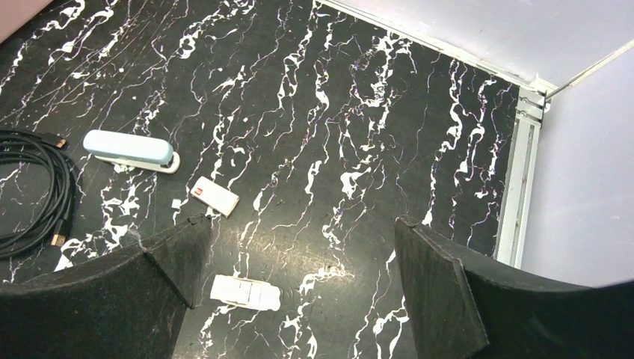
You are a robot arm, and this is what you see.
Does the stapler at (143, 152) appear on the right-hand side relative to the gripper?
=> no
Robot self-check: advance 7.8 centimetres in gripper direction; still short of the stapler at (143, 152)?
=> yes
